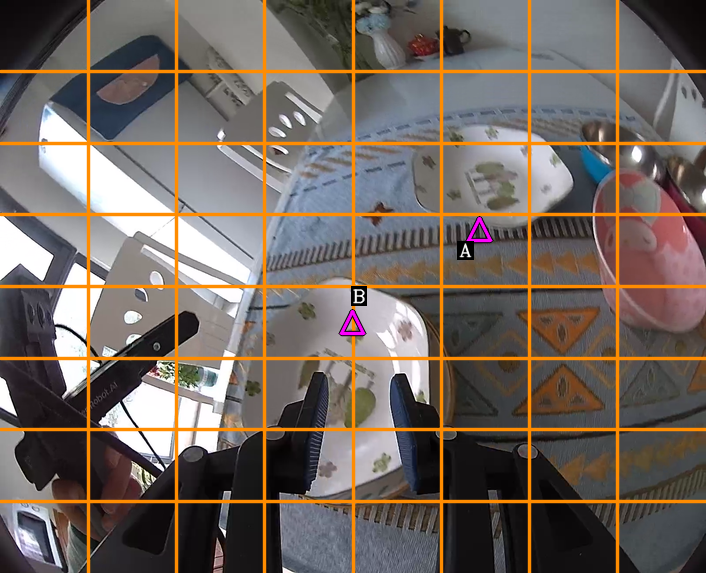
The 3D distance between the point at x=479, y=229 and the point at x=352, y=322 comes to 16.9cm.
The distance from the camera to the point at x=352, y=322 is 25.3cm.
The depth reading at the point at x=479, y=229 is 26.2cm.
